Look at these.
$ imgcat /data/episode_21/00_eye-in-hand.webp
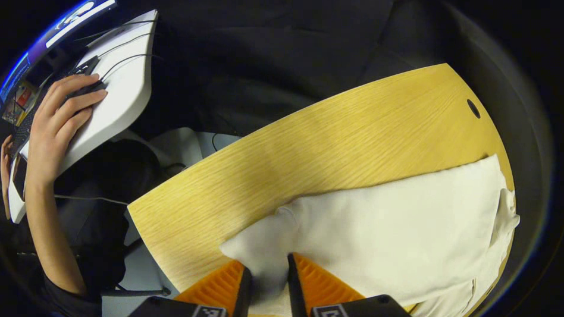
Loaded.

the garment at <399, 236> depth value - 14.0cm.
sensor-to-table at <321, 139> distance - 16.2cm.
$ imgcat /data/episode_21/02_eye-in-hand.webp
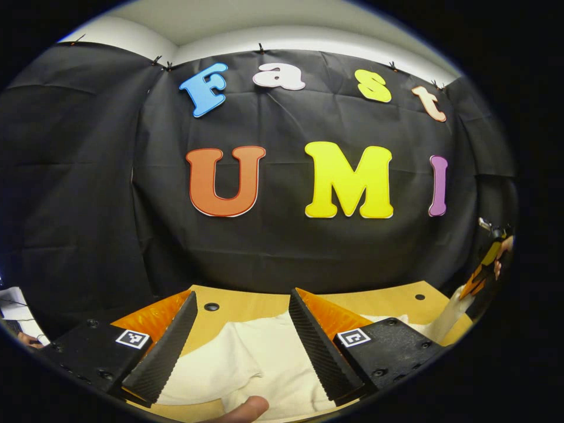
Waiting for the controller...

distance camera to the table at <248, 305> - 54.3cm.
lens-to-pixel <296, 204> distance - 63.0cm.
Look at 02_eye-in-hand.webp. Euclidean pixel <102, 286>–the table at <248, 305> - 60.9cm.
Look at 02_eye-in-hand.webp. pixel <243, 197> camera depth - 64.3cm.
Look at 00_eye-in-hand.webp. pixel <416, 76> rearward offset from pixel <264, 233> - 9.9cm.
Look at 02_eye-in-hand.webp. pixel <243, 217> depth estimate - 64.7cm.
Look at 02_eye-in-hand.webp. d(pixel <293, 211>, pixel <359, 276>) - 38.5cm.
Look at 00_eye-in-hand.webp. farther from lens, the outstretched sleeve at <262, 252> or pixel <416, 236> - Pixel <416, 236>.
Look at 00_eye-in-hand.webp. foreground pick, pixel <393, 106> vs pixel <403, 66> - Pixel <393, 106>.
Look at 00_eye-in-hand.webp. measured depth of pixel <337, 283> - 8.6cm.
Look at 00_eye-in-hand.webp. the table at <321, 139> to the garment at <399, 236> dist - 12.6cm.
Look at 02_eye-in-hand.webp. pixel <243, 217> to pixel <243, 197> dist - 8.0cm.
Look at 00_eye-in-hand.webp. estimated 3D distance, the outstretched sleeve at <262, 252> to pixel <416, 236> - 15.3cm.
